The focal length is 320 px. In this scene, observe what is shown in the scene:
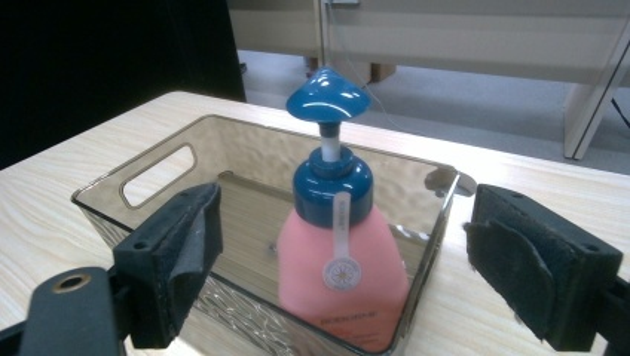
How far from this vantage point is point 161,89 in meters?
1.203

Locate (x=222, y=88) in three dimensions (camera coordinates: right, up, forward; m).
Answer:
(-0.388, 0.377, 1.355)

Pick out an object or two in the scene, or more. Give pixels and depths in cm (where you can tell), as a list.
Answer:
- clear plastic bin (156,195)
- pink pump bottle (342,267): 15.0 cm

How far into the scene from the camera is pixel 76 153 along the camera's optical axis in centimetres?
46.2

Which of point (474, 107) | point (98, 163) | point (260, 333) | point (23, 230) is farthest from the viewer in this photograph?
point (474, 107)

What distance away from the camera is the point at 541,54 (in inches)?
50.45

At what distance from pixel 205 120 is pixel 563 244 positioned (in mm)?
332

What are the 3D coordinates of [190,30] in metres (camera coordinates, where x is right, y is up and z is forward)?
(-0.474, 0.567, 1.233)

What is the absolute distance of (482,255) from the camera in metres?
0.092

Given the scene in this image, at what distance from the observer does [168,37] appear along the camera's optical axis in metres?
1.191

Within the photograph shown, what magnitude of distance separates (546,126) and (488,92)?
463 millimetres

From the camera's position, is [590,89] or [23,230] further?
[590,89]

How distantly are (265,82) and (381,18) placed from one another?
1168 millimetres

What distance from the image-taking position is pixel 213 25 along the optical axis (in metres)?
1.173

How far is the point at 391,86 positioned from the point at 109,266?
2186 millimetres

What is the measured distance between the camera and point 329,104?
123 millimetres

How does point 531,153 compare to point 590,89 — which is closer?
point 590,89

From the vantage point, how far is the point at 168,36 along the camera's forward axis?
1.191m
